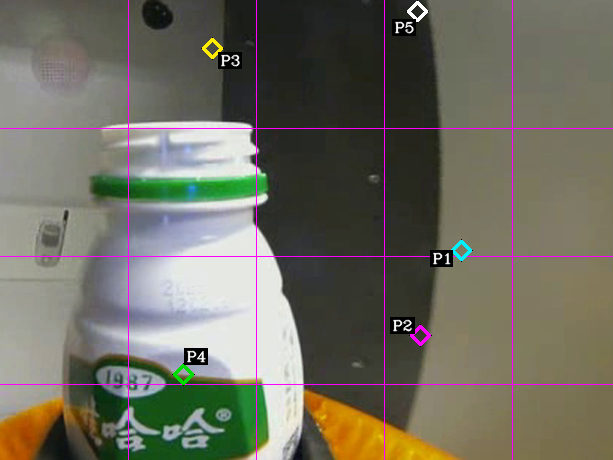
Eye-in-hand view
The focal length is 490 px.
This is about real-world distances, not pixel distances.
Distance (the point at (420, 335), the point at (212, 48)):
0.401 m.
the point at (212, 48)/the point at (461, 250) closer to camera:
The point at (461, 250).
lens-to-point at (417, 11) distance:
0.304 m.
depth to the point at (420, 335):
0.319 m.
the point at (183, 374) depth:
0.086 m.
